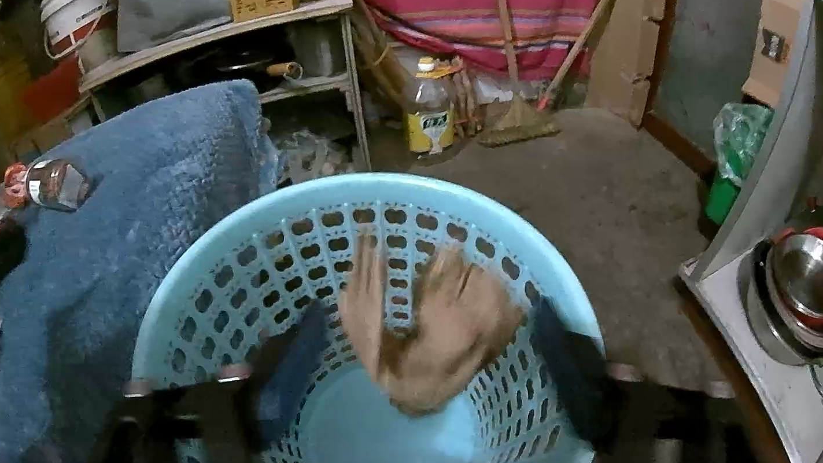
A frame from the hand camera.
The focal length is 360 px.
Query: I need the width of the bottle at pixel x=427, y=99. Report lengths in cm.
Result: Around 14.7 centimeters, I'd say.
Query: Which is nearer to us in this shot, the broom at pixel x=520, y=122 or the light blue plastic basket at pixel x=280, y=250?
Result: Should be the light blue plastic basket.
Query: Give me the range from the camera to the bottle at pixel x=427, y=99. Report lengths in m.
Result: 1.055 meters, roughly.
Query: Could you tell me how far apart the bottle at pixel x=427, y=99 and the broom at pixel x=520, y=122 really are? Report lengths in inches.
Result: Looks like 15.8 inches.
